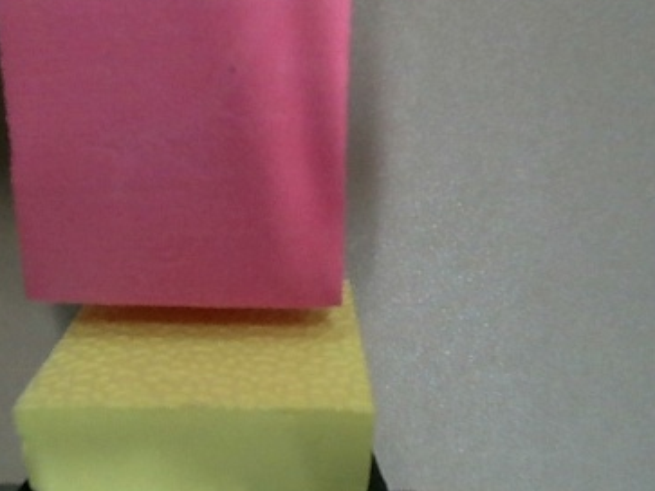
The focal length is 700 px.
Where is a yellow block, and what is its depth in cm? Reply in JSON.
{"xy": [193, 468], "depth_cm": 11.8}
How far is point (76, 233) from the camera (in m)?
0.12
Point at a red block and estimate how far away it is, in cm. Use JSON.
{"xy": [170, 143], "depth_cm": 11.8}
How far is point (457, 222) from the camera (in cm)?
18.4
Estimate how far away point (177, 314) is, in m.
0.15
